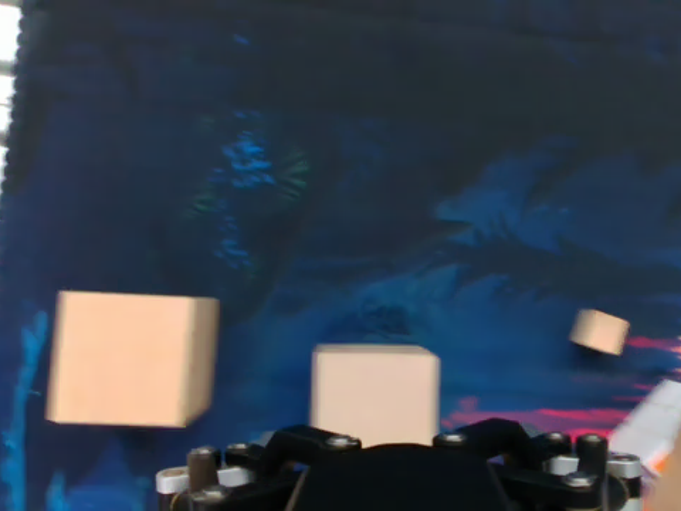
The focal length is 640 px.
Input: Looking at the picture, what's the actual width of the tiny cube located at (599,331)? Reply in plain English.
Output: Roughly 20 mm.
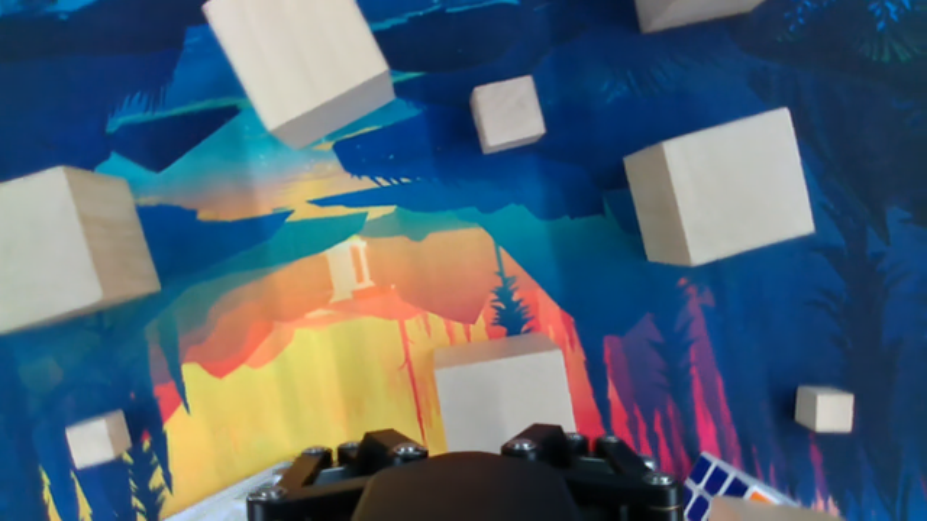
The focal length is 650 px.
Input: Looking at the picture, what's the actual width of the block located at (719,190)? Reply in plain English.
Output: Roughly 78 mm.
